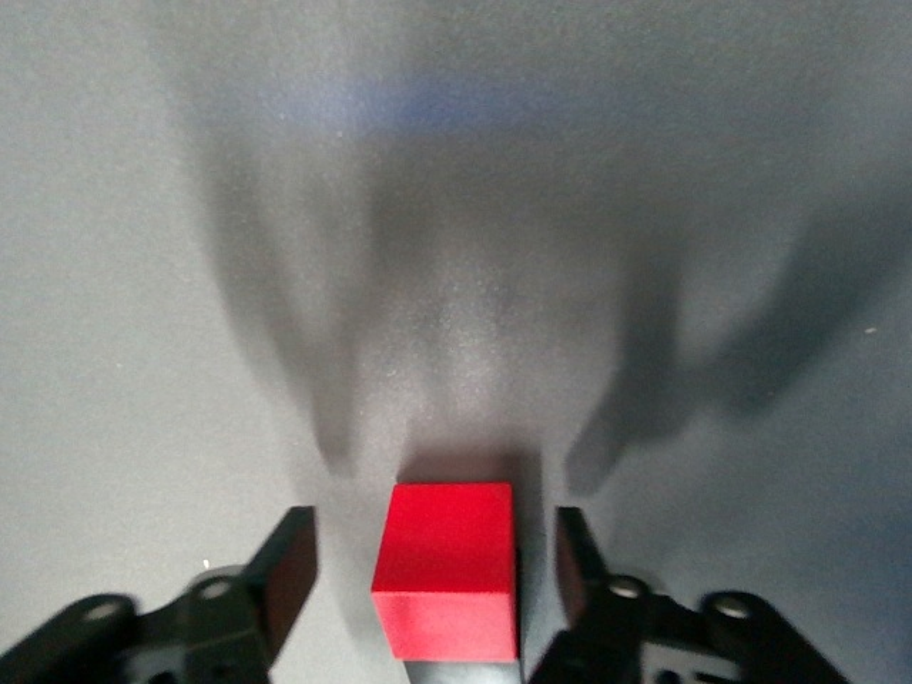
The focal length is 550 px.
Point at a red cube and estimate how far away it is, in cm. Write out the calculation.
Pixel: (445, 567)
Endpoints: (375, 572), (516, 572)
Span in the image = 516 - 375 = 141 px
True span ≈ 3.4 cm
Depth = focal length * true span / span in the image = 550 * 3.4 / 141 = 13.3 cm
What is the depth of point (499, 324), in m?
0.124
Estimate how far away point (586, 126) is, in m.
0.100
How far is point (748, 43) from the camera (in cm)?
9.1
